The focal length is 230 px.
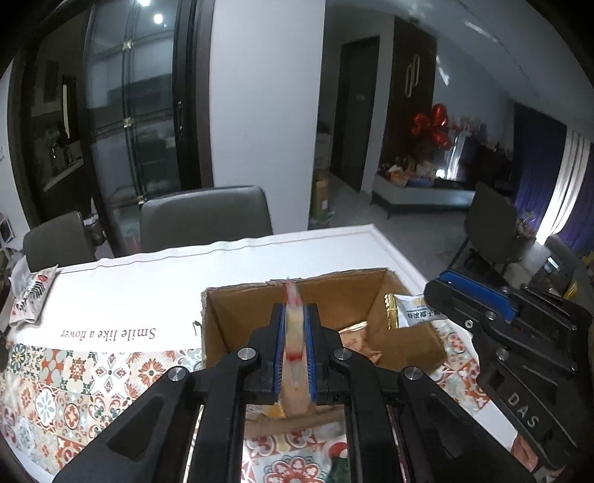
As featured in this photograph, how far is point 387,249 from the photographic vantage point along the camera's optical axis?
57.9 cm

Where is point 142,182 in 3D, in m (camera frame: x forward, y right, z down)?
(1.137, -0.936, -0.433)

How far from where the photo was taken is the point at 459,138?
2.20 m

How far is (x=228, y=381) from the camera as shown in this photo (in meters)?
0.07

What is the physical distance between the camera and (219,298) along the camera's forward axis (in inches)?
9.48

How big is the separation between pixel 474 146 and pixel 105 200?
167.74 inches

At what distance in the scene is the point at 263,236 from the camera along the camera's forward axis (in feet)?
2.04

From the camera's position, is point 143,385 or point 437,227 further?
point 437,227

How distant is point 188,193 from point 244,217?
6.85 inches

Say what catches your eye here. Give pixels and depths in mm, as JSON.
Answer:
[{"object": "tablecloth", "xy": [111, 297], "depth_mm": 382}, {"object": "cardboard box", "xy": [237, 316], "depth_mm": 267}]

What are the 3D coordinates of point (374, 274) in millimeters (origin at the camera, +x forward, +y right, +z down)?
(278, 102, 27)

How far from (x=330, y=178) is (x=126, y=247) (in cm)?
271.3

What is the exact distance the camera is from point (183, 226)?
55.6 centimetres

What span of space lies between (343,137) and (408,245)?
1984mm

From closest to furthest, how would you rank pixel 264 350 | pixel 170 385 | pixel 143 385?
pixel 170 385 < pixel 264 350 < pixel 143 385

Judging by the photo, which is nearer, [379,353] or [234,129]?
[379,353]

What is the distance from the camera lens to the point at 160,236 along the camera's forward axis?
540 millimetres

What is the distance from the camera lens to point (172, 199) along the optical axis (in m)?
0.54
